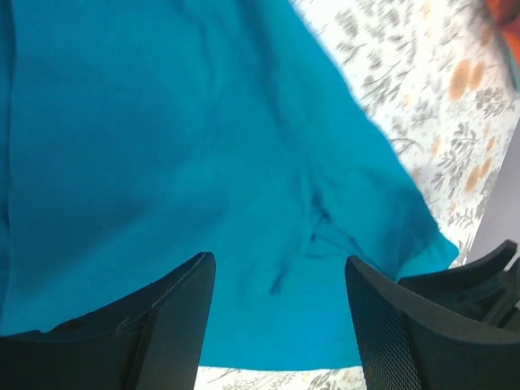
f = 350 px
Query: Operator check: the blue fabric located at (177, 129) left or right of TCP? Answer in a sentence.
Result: To reach the blue fabric located at (177, 129), the hand has to go left.
